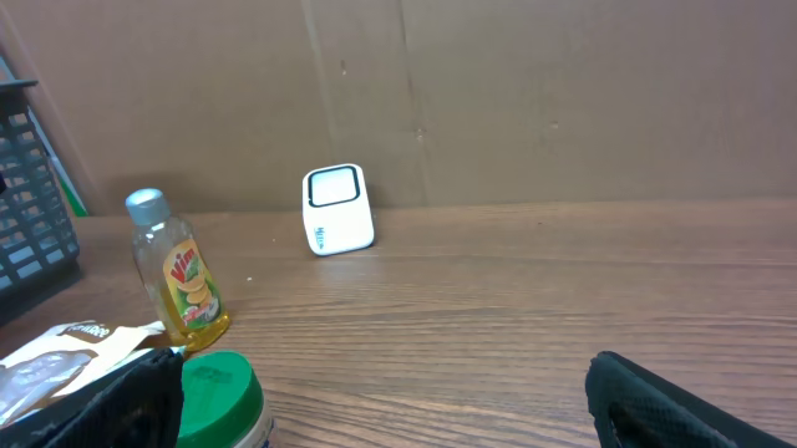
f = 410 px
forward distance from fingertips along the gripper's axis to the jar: 98 mm.
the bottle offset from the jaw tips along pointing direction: 252 mm.
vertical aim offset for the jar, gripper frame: 120 mm down.
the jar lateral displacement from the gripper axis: 101 mm to the left.
